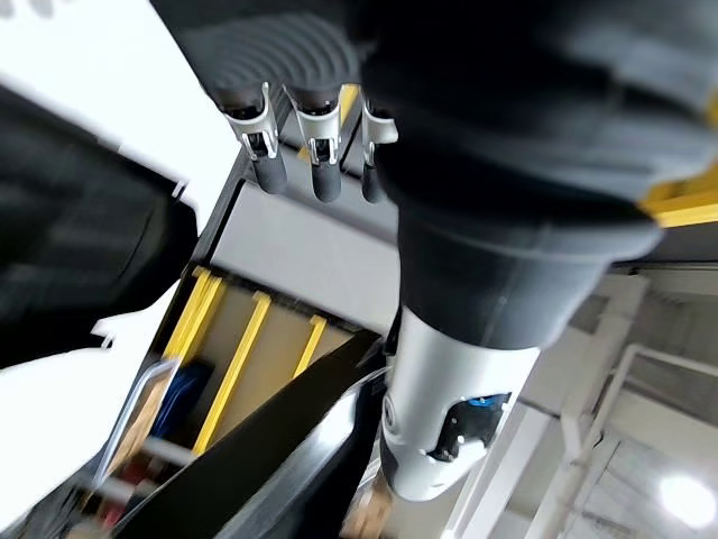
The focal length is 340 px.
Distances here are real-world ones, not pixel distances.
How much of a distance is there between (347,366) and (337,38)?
0.111 m

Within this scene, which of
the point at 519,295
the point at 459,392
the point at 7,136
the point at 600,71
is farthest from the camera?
the point at 7,136

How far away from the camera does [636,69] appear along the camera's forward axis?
45 mm

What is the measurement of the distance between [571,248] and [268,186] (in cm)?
16.2

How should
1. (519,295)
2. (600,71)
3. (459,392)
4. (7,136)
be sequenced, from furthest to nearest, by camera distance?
(7,136)
(459,392)
(519,295)
(600,71)

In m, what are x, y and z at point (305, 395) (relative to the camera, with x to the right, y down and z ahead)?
(-0.029, 0.053, 0.156)

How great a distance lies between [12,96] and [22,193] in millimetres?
42

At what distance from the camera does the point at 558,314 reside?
8.1 cm

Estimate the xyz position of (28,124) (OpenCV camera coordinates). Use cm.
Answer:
(-15.1, -6.9, 14.9)

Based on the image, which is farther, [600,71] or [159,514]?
[159,514]

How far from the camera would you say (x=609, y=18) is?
4.4cm

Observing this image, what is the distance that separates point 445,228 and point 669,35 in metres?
0.039

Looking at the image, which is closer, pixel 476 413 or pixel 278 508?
pixel 476 413

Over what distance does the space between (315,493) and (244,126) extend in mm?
176

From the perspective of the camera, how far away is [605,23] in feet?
0.144

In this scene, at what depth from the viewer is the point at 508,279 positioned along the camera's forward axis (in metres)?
0.067

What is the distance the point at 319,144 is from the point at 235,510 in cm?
15.1

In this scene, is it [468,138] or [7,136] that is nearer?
[468,138]

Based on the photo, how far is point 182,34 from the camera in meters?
0.074

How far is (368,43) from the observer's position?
0.061 m

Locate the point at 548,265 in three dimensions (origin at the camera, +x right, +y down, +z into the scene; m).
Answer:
(0.033, -0.003, 0.063)

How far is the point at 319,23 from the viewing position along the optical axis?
6.5 centimetres

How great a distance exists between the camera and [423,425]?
0.114m
